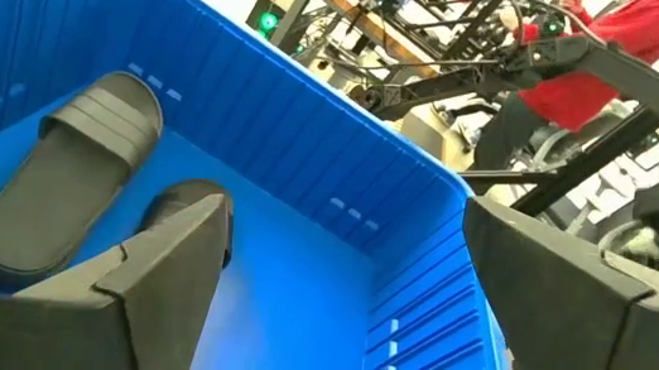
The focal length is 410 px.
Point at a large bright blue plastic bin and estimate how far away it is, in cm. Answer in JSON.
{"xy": [350, 293], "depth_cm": 56.5}
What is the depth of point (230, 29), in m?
0.51
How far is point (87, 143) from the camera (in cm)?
38.3
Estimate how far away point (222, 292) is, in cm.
46.6
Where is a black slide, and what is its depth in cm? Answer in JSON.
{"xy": [101, 134], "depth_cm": 38.2}
